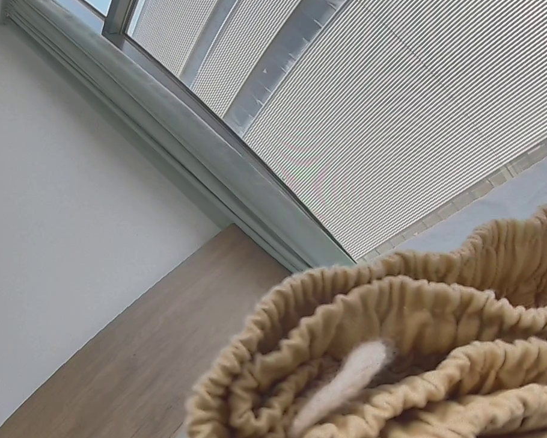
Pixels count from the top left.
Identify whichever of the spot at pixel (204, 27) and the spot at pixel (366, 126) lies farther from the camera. The spot at pixel (204, 27) sits farther back.
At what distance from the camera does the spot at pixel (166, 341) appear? I'd say 93.3 centimetres.
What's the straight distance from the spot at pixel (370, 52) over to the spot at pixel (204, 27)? roughly 69.2 centimetres
